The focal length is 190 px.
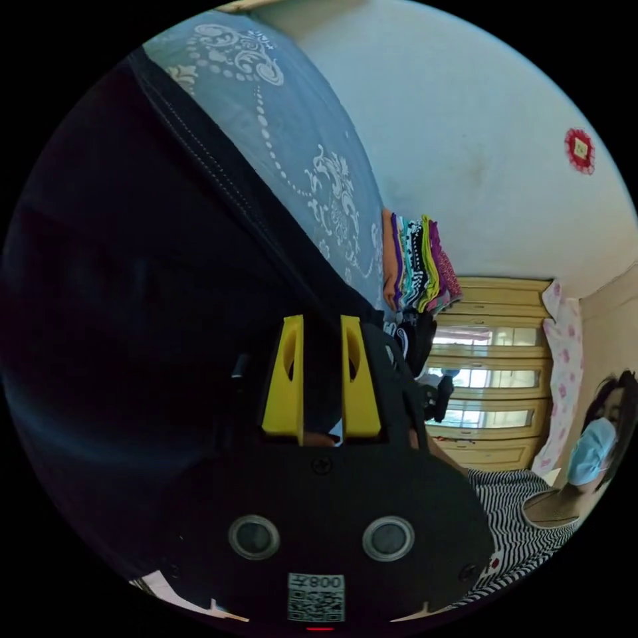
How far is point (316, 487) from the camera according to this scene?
41mm

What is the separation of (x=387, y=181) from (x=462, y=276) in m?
1.31

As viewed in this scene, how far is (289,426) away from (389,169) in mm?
931

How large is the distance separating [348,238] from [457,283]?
42.16 inches

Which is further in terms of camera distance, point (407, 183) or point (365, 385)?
point (407, 183)

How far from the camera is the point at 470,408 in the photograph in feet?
4.22

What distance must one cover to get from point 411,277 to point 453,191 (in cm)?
51.2

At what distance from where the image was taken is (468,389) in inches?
52.22

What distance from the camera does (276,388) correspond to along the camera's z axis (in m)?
0.07

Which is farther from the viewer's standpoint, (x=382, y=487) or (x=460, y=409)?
(x=460, y=409)

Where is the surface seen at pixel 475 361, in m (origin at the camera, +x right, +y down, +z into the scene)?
(1.375, 0.341, 1.313)

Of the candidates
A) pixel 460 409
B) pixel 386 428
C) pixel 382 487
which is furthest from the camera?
pixel 460 409

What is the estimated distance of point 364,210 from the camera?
1.695ft

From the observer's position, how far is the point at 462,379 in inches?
54.01

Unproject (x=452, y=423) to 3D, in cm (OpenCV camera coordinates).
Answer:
(122.4, 93.7, 134.7)

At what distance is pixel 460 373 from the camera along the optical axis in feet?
4.53

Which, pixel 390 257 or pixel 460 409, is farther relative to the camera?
pixel 460 409

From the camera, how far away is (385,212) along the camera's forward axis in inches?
29.71

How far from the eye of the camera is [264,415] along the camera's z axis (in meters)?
0.07

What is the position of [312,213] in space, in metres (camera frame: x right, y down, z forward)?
(-0.016, -0.176, 0.269)

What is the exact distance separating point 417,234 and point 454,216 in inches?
15.10

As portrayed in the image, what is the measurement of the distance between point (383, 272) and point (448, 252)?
860 millimetres

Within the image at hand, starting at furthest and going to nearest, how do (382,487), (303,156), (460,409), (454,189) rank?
(460,409)
(454,189)
(303,156)
(382,487)
